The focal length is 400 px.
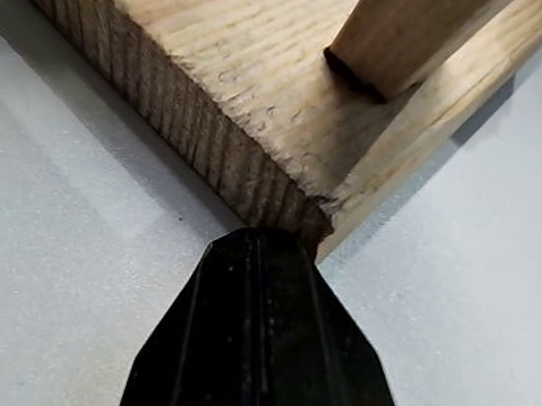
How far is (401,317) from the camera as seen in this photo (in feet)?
0.34

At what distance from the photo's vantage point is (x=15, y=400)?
71mm

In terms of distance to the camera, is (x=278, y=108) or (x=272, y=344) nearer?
(x=272, y=344)

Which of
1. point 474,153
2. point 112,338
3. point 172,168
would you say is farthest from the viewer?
point 474,153

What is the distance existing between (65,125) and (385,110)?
8.2cm

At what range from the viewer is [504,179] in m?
0.14

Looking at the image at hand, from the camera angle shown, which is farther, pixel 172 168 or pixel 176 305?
pixel 172 168

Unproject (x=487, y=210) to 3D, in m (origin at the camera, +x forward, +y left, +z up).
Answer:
(0.129, -0.067, -0.002)

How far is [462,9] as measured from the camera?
8.0 centimetres

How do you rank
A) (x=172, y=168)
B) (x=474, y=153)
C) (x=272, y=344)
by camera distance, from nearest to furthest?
(x=272, y=344)
(x=172, y=168)
(x=474, y=153)

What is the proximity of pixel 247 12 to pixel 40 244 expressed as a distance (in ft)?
0.24

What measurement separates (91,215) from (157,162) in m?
0.02

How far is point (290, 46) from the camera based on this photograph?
9.8 cm

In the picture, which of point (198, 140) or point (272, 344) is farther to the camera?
point (198, 140)

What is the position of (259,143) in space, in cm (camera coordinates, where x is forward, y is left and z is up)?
(8.2, 0.3, 1.2)

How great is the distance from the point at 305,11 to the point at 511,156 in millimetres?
91

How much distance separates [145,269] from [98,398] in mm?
28

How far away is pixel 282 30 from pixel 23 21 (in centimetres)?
8.0

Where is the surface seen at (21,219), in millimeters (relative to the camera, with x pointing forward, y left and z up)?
(88, 57, -4)

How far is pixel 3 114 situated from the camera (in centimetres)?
10.0

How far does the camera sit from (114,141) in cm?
10.5

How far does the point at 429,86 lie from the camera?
11.0 centimetres

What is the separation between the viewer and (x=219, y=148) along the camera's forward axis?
93 millimetres
